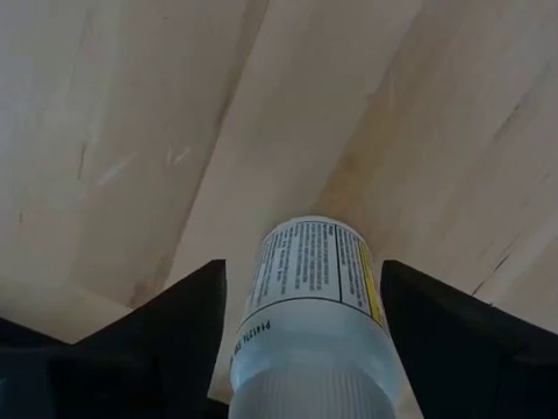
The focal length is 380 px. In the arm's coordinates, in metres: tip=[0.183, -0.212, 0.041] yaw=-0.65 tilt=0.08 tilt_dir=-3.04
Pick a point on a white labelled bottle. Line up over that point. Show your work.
White labelled bottle: pixel (309, 296)
Going straight down, the gripper lands at: (309, 278)
Offset right in the picture ~ 0.000 m
Offset up in the picture ~ -0.004 m
Picture right, in the arm's axes = (cos(yaw), sin(yaw)) = (cos(-0.65), sin(-0.65)) = (0.796, -0.605)
Picture up, in the arm's axes = (-sin(yaw), cos(yaw)) = (0.605, 0.796)
Move = offset right * picture right + offset up * picture up = 0.000 * (0.796, -0.605) + (-0.004) * (0.605, 0.796) = (-0.002, -0.003) m
New position = tip + move = (0.183, -0.212) + (-0.002, -0.003) = (0.181, -0.215) m
Distance to move = sqrt((-0.002)**2 + (-0.003)**2) = 0.004 m
Lined up before the move (within 0.02 m)? 0.004 < 0.02, so yes
